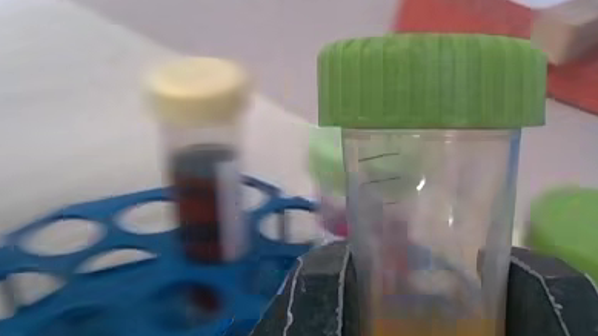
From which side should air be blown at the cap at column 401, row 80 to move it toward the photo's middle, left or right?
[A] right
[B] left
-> [A]
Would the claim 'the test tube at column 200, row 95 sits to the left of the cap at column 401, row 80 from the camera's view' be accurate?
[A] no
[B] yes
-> [B]
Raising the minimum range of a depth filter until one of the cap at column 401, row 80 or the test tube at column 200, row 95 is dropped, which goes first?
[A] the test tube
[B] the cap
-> [B]
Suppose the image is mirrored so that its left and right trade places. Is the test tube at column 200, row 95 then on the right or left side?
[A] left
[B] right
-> [B]
